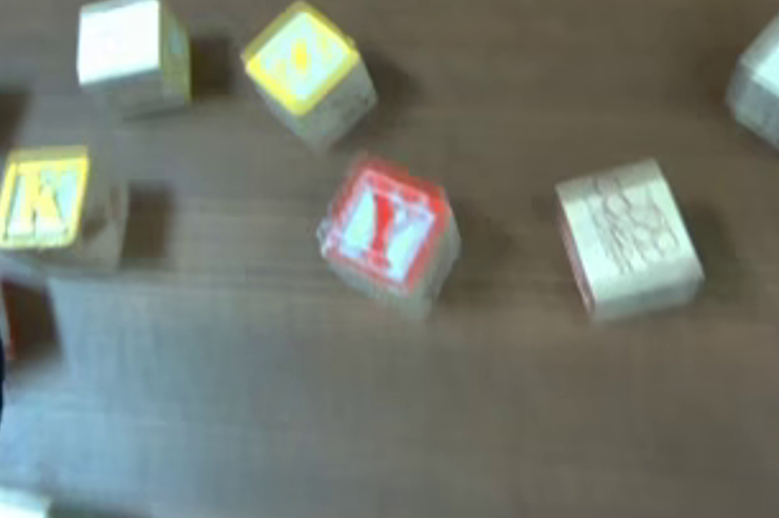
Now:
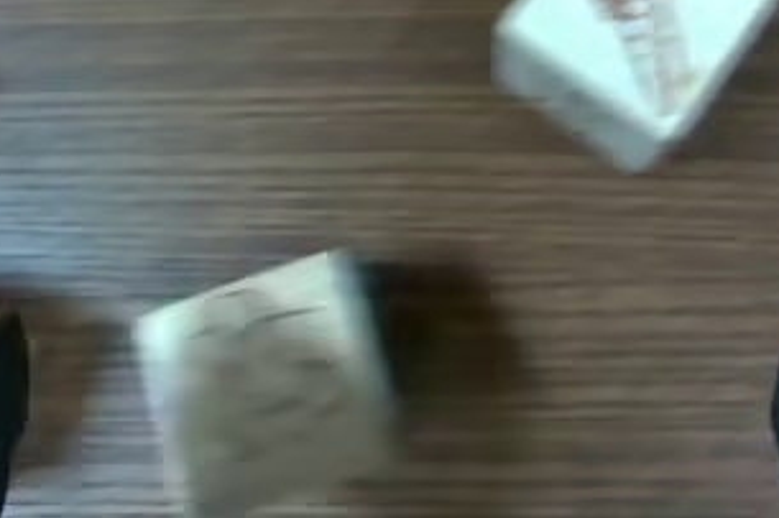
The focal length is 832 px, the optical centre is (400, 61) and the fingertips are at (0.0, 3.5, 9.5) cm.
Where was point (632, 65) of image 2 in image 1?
out of view
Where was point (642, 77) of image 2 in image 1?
out of view
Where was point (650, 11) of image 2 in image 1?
out of view
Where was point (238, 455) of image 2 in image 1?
[621, 270]
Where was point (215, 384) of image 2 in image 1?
[607, 234]
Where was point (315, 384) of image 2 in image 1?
[657, 238]
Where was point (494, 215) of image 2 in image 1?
[731, 189]
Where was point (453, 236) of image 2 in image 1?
[707, 199]
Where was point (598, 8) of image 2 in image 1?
out of view
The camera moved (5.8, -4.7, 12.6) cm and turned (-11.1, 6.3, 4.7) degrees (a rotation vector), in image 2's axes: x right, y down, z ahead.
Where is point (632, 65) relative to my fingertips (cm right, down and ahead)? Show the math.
Same point in image 1: out of view, so can't triangulate
Depth ≈ 12.2 cm
Right of the camera = (x - centre x) * depth / focal length = (632 - 400) * 12.2 / 832 = 3.4 cm
Down from the camera = (y - centre y) * depth / focal length = (65 - 61) * 12.2 / 832 = 0.1 cm
From the fingertips = (right, down, depth) - fingertips = (3.4, 0.1, 12.2) - (0.0, 3.5, 9.5) = (3.4, -3.4, 2.7) cm
Between the fingers? no
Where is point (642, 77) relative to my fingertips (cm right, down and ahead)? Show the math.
Same point in image 1: out of view, so can't triangulate
Depth ≈ 12.2 cm
Right of the camera = (x - centre x) * depth / focal length = (642 - 400) * 12.2 / 832 = 3.5 cm
Down from the camera = (y - centre y) * depth / focal length = (77 - 61) * 12.2 / 832 = 0.2 cm
From the fingertips = (right, down, depth) - fingertips = (3.5, 0.2, 12.2) - (0.0, 3.5, 9.5) = (3.5, -3.3, 2.7) cm
Between the fingers? no
